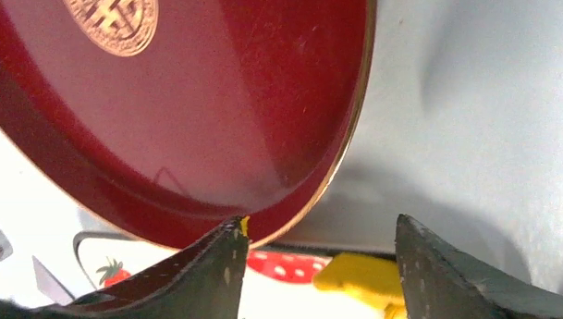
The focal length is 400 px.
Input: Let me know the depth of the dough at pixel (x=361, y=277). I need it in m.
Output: 0.172 m or so.
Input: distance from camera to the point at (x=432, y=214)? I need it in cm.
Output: 17.2 cm from the camera.
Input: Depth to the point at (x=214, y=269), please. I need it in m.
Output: Roughly 0.106 m from the viewpoint.
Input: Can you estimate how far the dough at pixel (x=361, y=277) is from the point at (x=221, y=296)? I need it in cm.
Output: 8.2 cm
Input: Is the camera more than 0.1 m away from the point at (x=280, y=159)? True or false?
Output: True
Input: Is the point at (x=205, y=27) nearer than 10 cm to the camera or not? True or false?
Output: False
